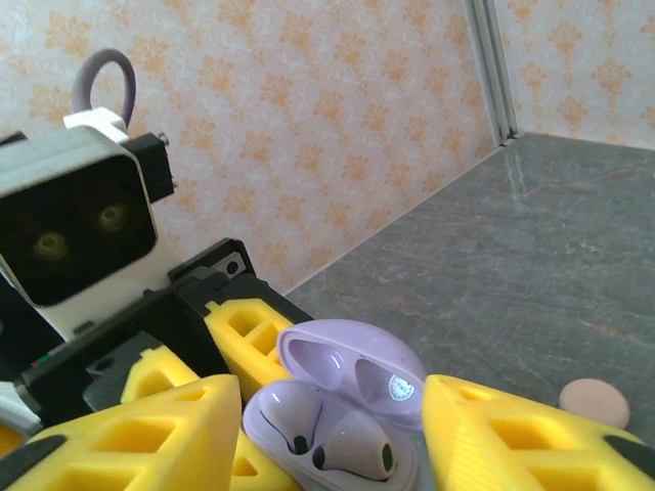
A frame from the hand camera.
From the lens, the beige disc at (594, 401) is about 33.2 centimetres away.
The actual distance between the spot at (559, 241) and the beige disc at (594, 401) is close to 23.9 centimetres.
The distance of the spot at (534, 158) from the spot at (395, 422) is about 70.3 centimetres.
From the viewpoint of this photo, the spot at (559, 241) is 51.5 centimetres away.
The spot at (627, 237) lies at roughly 47.3 centimetres from the camera.
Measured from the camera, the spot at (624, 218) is 50.0 centimetres away.
